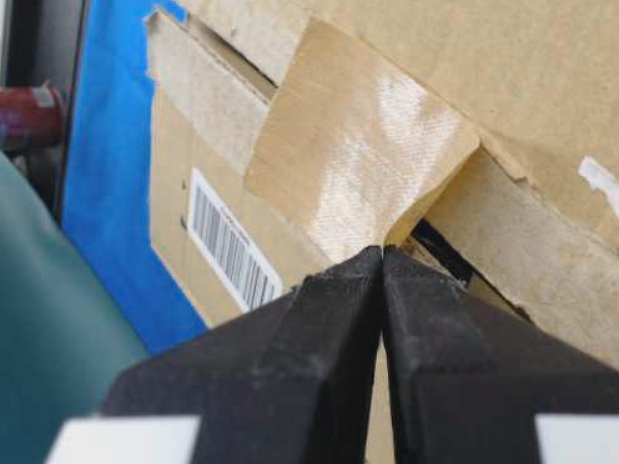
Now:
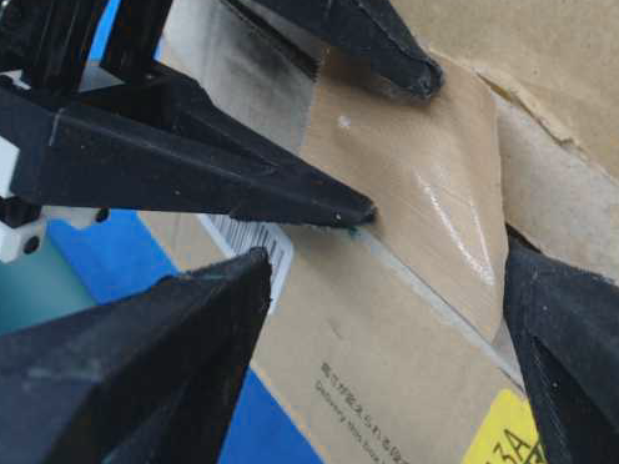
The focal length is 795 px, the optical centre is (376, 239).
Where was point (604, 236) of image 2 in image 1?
[557, 275]
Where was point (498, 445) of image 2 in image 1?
out of view
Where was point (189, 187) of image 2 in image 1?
moved
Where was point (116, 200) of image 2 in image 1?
moved
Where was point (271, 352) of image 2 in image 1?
hidden
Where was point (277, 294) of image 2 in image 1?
hidden
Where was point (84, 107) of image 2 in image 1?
moved
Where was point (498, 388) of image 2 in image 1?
hidden
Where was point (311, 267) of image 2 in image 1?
hidden
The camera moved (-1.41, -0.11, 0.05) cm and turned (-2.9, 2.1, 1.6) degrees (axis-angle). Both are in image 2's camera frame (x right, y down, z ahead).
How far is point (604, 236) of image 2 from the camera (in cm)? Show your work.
Match in image 1: (557, 275)
Lens distortion: small
With the camera's turn undone = (557, 275) rotated by (2.9, -2.1, -1.6) degrees = (527, 230)
Disparity in x = 527 - 604 = -77 px
Pixels from centre = 527 - 376 = 151 px
Depth = (focal length * move right - pixels from centre * move ahead) / disparity = (795 * (-1.41) - 151 * 0.05) / (-77) = (-1120.95 - 7.55) / (-77) = -1128.5 / (-77) = 14.7 cm
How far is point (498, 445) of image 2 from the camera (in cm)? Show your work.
Match in image 1: out of view, so can't triangulate
Estimated depth ≈ 17.3 cm
